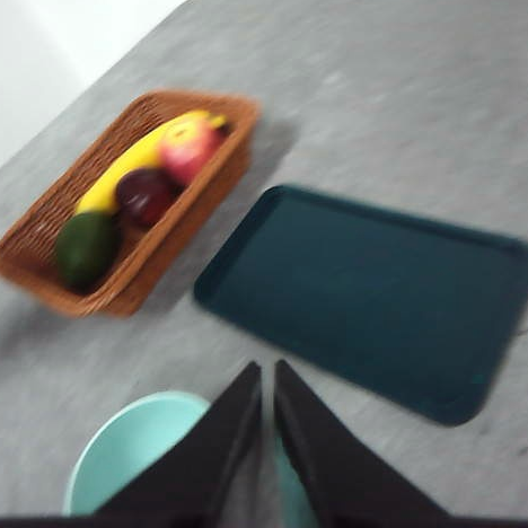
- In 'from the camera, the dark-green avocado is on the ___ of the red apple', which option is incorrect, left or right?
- right
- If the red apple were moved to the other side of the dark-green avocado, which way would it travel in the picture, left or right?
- left
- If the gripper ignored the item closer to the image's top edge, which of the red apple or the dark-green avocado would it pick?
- the dark-green avocado
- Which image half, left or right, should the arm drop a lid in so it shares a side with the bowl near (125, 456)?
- left
